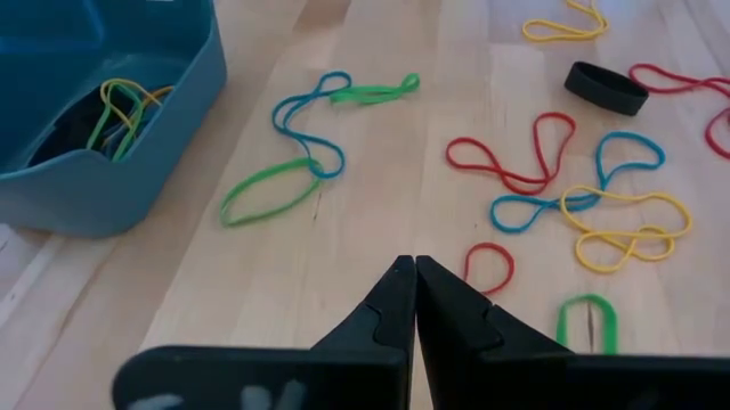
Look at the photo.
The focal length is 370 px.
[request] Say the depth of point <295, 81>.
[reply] Looking through the camera, point <295, 81> is about 0.323 m away.
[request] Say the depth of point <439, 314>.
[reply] Looking through the camera, point <439, 314> is about 0.075 m away.
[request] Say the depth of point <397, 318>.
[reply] Looking through the camera, point <397, 318> is about 0.067 m away.
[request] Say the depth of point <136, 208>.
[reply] Looking through the camera, point <136, 208> is about 0.229 m away.
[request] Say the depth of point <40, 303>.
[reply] Looking through the camera, point <40, 303> is about 0.214 m away.
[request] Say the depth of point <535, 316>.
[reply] Looking through the camera, point <535, 316> is about 0.202 m away.
